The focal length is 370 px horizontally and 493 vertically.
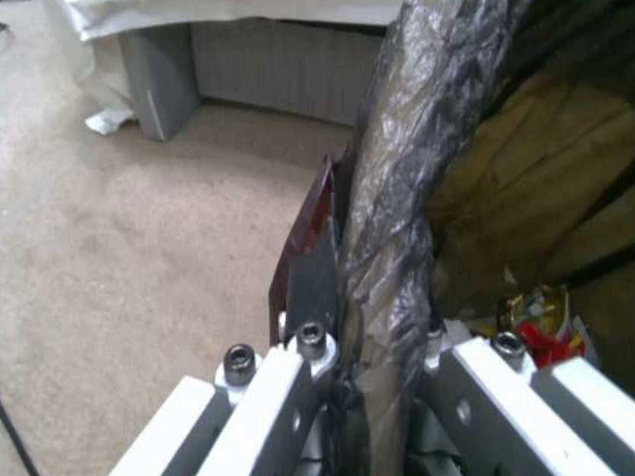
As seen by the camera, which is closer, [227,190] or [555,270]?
[555,270]

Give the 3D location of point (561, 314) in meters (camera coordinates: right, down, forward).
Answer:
(0.154, 0.037, 0.233)

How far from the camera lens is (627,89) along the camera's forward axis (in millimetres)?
174

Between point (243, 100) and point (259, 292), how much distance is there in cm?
37.4

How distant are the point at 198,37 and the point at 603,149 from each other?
27.15 inches

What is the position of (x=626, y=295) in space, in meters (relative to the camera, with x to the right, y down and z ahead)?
(0.184, 0.026, 0.219)

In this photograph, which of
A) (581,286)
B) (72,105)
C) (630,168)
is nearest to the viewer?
(630,168)

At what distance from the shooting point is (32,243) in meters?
0.549

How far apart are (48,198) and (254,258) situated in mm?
370

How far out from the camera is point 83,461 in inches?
14.87

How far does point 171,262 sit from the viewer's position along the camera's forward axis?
1.769 feet

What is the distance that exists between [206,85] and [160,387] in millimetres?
494

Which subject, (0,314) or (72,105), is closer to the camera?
(0,314)

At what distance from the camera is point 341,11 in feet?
1.615

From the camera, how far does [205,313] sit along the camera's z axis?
1.609 feet

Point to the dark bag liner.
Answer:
(399,206)

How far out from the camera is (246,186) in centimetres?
64.3

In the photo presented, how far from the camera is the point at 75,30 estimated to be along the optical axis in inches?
20.24
